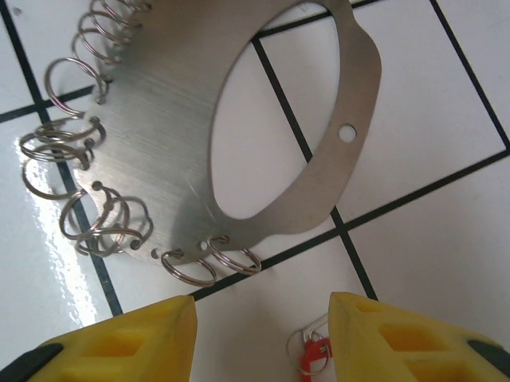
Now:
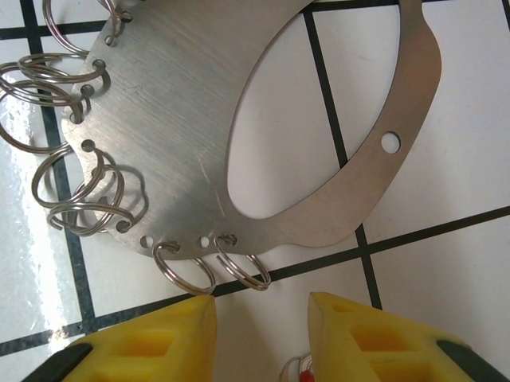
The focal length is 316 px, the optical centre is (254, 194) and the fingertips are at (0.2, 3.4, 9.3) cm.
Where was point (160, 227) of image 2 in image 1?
[164, 240]
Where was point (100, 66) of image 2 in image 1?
[96, 121]
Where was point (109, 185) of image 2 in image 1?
[119, 213]
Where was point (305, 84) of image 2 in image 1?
[264, 100]
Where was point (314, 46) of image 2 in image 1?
[266, 67]
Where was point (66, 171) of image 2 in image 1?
[84, 209]
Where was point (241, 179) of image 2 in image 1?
[224, 189]
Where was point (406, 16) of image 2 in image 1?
[340, 24]
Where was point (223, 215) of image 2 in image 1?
[214, 221]
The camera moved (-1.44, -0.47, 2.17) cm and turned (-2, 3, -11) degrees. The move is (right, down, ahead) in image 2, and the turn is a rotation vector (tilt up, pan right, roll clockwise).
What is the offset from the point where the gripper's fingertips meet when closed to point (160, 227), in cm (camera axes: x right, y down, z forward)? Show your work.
In image 1: (164, 240)
Lens distortion: small
Without the rotation = (164, 240) rotated by (2, -3, 11) degrees = (140, 210)
Parallax in x = 140 - 160 = -20 px
Pixels from centre = 140 - 254 = -114 px
Depth = (focal length * move right - pixels from centre * move ahead) / parallax = (316 * (-1.44) - (-114) * 2.17) / (-20) = (-455.04 - (-247.38)) / (-20) = -207.66 / (-20) = 10.4 cm
Right of the camera = (x - centre x) * depth / focal length = (160 - 254) * 10.4 / 316 = -3.1 cm
Down from the camera = (y - centre y) * depth / focal length = (227 - 194) * 10.4 / 316 = 1.1 cm
Offset = (right, down, depth) - fingertips = (-3.1, 1.1, 10.4) - (0.2, 3.4, 9.3) = (-3.3, -2.3, 1.1) cm
Would the fingertips close on that exact spot? no
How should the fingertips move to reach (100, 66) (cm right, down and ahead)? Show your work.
In image 1: (96, 121)
Lens distortion: small
Without the rotation = (96, 121) rotated by (2, -3, 11) degrees = (92, 76)
Parallax in y = 76 - 66 = 10 px
Pixels from centre = 76 - 194 = -118 px
Depth = (focal length * move down - pixels from centre * move ahead) / parallax = (316 * (-0.47) - (-118) * 2.17) / 10 = (-148.52 - (-256.06)) / 10 = 107.54 / 10 = 10.8 cm
Right of the camera = (x - centre x) * depth / focal length = (100 - 254) * 10.8 / 316 = -5.3 cm
Down from the camera = (y - centre y) * depth / focal length = (66 - 194) * 10.8 / 316 = -4.4 cm
Offset = (right, down, depth) - fingertips = (-5.3, -4.4, 10.8) - (0.2, 3.4, 9.3) = (-5.5, -7.8, 1.5) cm
Would the fingertips close on that exact spot? no
